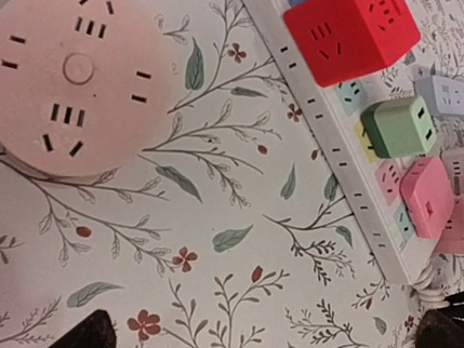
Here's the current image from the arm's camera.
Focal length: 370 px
Q: Pulling a blind down over this picture from the top, which disappears first: the red cube adapter located at [353, 28] or the pink cube socket located at [425, 185]?
A: The red cube adapter.
Q: If the round pink socket located at [75, 71] slides right in the image, does the sideways gap between it and the pink cube socket located at [425, 185] get smaller?
A: Yes.
Q: Seen by the camera, which item is not farther right, the red cube adapter located at [353, 28] or the pink cube socket located at [425, 185]?
A: The red cube adapter.
Q: Suppose a robot labels objects in order along a horizontal pass, and the round pink socket located at [75, 71] gets a later label than the red cube adapter located at [353, 28]. Did it start at the right or left?
A: Right.
